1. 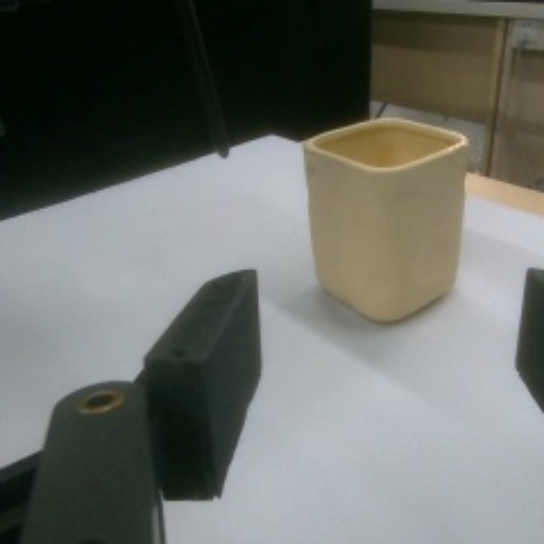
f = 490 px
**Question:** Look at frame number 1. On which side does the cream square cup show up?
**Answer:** Right

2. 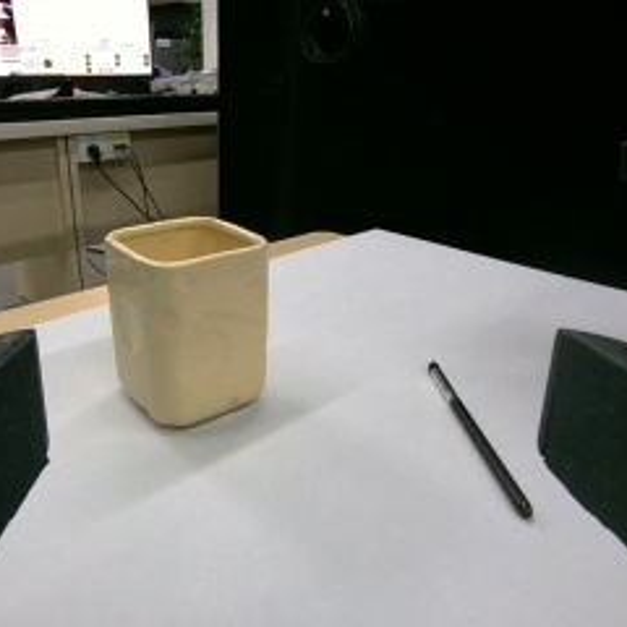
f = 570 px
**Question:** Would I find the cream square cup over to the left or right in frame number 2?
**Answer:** Left

